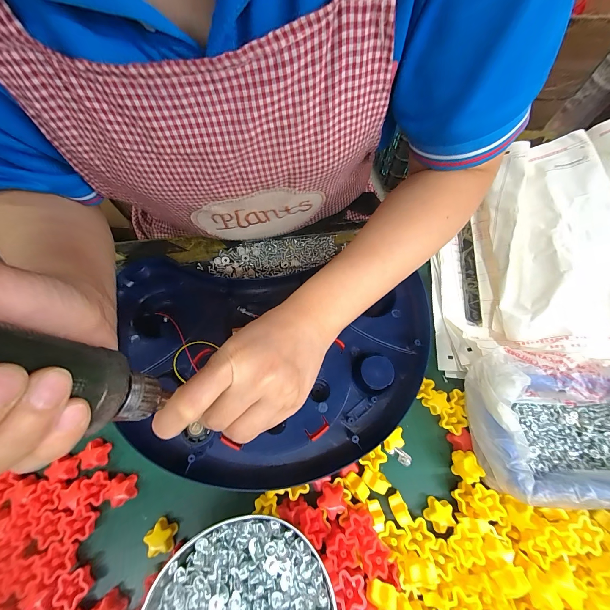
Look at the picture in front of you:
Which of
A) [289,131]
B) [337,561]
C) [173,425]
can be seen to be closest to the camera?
[173,425]

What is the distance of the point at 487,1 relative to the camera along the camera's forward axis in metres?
0.131

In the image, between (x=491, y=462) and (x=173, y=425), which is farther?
(x=491, y=462)

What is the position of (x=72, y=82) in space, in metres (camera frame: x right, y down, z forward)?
(-0.129, -0.124, 0.147)

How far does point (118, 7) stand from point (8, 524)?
1.269 feet

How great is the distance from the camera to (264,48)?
0.137 metres

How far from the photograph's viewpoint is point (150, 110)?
15.7 cm

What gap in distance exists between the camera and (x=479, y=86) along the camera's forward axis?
161 mm

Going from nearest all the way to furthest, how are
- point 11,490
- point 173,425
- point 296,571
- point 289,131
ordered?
point 173,425
point 289,131
point 296,571
point 11,490

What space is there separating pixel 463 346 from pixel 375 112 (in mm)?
244

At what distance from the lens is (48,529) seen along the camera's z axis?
0.752 ft

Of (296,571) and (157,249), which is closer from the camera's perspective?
(296,571)

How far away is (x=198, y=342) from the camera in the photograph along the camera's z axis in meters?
0.271

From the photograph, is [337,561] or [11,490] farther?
[11,490]

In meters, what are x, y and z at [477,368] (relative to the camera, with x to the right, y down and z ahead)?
(0.163, 0.060, 0.251)

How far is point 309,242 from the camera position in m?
0.357

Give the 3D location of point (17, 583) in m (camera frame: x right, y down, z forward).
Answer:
(-0.234, 0.227, 0.215)

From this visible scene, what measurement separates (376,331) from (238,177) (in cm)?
20.0

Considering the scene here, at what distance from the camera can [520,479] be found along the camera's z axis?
21.3 centimetres

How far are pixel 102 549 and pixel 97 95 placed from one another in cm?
35.8

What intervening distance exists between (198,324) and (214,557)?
0.649 feet

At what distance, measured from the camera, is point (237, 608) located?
19.0 cm

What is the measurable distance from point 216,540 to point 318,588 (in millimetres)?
83
